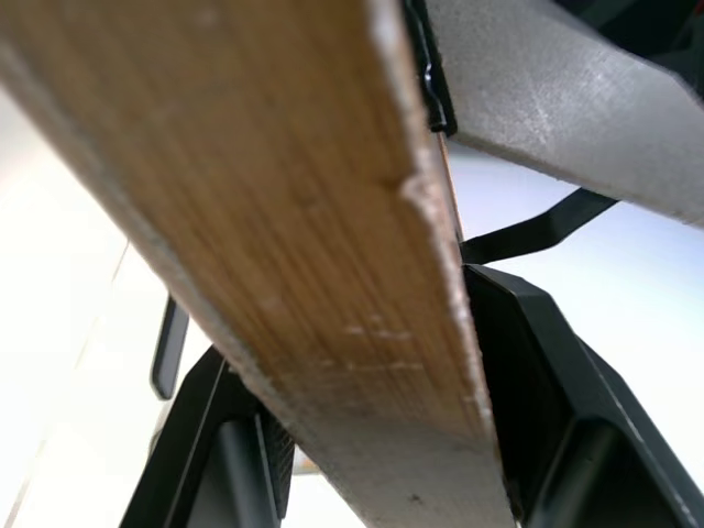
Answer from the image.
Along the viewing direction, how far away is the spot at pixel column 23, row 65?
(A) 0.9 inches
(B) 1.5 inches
B
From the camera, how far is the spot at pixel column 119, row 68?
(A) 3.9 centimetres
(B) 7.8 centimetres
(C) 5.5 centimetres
A
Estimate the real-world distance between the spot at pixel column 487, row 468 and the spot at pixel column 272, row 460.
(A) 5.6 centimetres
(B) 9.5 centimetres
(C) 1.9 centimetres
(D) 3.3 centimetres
D
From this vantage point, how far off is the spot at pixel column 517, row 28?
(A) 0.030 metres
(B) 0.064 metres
B
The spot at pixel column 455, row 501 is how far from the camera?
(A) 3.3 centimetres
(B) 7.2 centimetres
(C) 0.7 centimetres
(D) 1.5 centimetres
B
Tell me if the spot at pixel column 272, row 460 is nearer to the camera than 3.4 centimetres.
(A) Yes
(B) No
B
